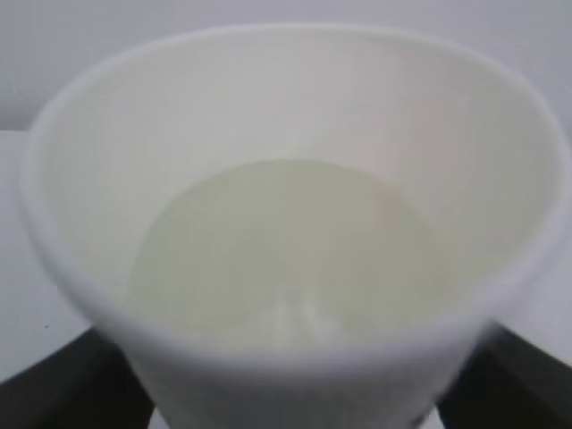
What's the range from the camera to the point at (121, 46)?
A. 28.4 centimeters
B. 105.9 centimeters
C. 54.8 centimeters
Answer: A
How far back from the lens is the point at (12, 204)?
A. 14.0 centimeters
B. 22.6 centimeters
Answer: B
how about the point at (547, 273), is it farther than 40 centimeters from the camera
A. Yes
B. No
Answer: B
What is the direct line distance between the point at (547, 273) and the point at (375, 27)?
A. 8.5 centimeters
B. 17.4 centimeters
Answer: B
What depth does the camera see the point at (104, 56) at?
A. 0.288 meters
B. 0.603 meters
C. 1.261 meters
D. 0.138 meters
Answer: A
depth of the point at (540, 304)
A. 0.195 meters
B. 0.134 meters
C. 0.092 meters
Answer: A
